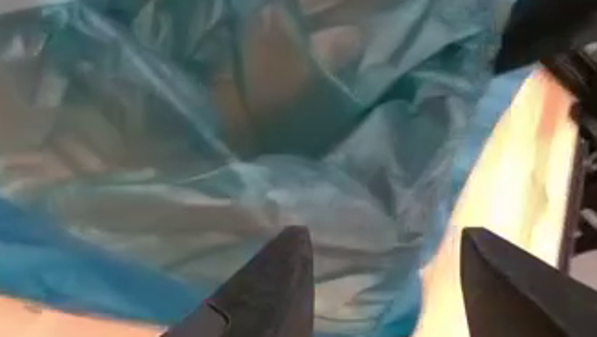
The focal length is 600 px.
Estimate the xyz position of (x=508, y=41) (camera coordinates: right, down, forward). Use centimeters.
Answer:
(8.8, -5.4, 24.3)

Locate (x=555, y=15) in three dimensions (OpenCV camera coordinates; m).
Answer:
(0.104, -0.062, 0.231)

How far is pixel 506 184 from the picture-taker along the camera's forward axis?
579mm

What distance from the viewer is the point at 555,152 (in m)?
0.644

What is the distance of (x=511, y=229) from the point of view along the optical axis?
0.557 m

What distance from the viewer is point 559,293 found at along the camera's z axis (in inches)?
2.92

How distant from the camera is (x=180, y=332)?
6.7 centimetres

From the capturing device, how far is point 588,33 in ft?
0.757

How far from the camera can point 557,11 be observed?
23.0 centimetres

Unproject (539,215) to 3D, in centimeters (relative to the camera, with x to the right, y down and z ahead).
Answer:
(24.5, 4.7, 58.8)

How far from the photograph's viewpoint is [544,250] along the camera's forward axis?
1.885 feet

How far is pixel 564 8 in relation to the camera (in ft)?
0.749
